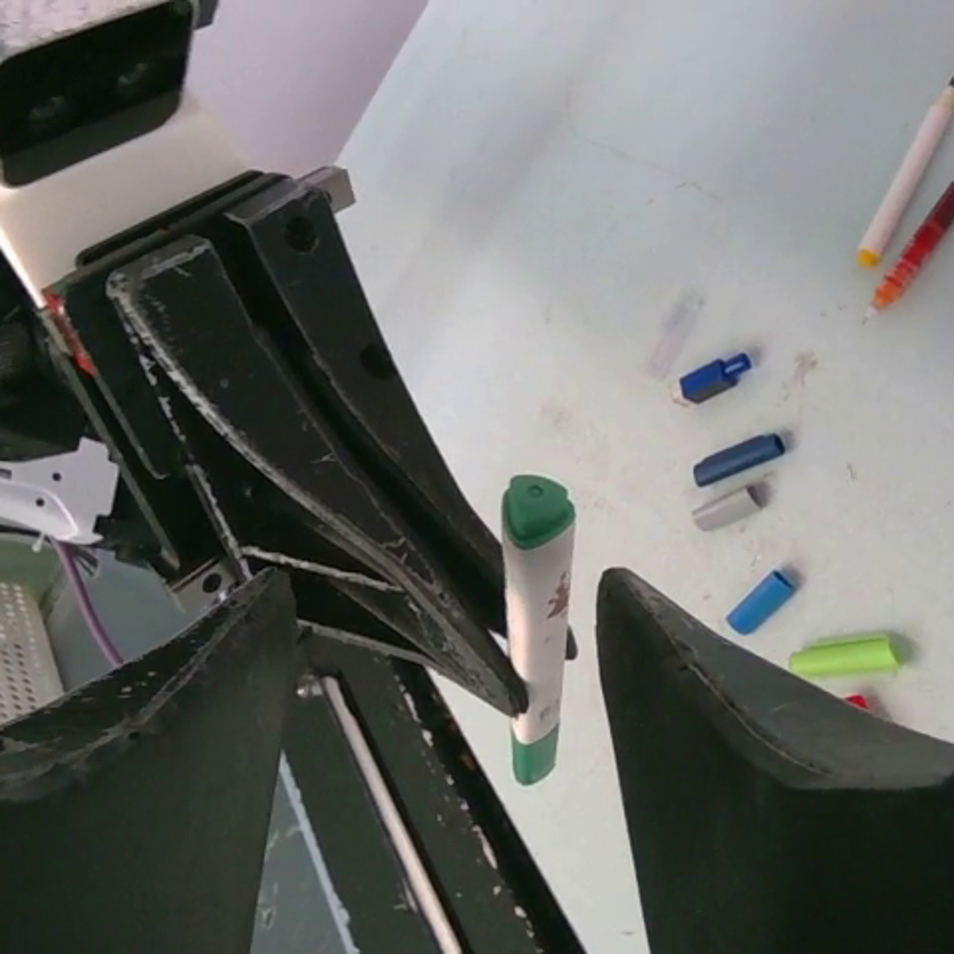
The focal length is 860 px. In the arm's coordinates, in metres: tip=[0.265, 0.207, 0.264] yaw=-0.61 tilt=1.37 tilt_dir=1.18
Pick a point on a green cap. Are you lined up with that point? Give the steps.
Green cap: pixel (537, 511)
Spot straight below the gripper: (517, 599)
Offset right in the image ~ 0.018 m
Offset up in the image ~ 0.009 m
Image right, in the arm's axes = (cos(yaw), sin(yaw)) = (cos(-0.61), sin(-0.61)) = (0.820, -0.573)
Image up, in the arm's axes = (-sin(yaw), cos(yaw)) = (0.573, 0.820)
Move = offset right * image right + offset up * image up = 0.018 * (0.820, -0.573) + 0.009 * (0.573, 0.820) = (0.020, -0.003) m
Target = tip + move = (0.265, 0.207) + (0.020, -0.003) = (0.285, 0.204) m
Length of the move = sqrt(0.020**2 + (-0.003)**2) = 0.02022 m
Lined up (within 0.02 m)? 0.02022 >= 0.02, so no
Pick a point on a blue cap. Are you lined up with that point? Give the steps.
Blue cap: pixel (760, 605)
Spot straight below the gripper: (517, 599)
Offset right in the image ~ -0.062 m (as if seen from straight overhead; perspective puts the point's pixel right of the landing spot)
Offset up in the image ~ 0.049 m
Image right, in the arm's axes = (cos(yaw), sin(yaw)) = (cos(-0.61), sin(-0.61)) = (0.820, -0.573)
Image up, in the arm's axes = (-sin(yaw), cos(yaw)) = (0.573, 0.820)
Move = offset right * image right + offset up * image up = -0.062 * (0.820, -0.573) + 0.049 * (0.573, 0.820) = (-0.023, 0.076) m
Target = tip + move = (0.265, 0.207) + (-0.023, 0.076) = (0.242, 0.283) m
Length of the move = sqrt((-0.023)**2 + 0.076**2) = 0.079 m
Lined up (within 0.02 m)? 0.079 >= 0.02, so no
